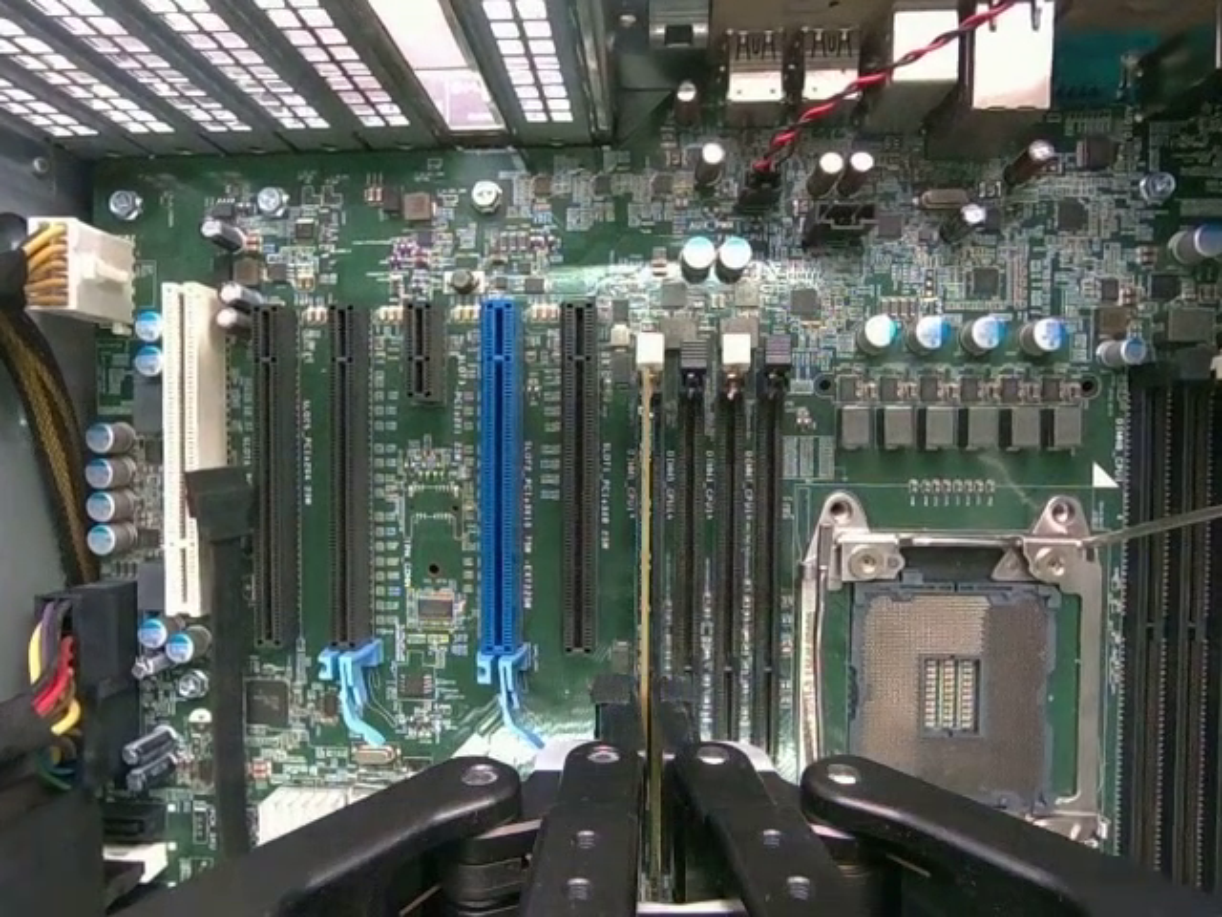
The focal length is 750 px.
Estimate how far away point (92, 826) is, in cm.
18.3
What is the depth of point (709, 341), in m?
0.20
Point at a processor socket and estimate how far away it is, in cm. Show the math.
Location: (949, 688)
Opposite edges: (798, 662), (1100, 668)
Apparent size = √((1100 - 798)² + (668 - 662)²) = 302 px
Real size ≈ 7.7 cm
Distance from the camera = focal length × real size / apparent size = 750 × 7.7 / 302 = 19.1 cm
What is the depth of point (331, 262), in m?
0.20
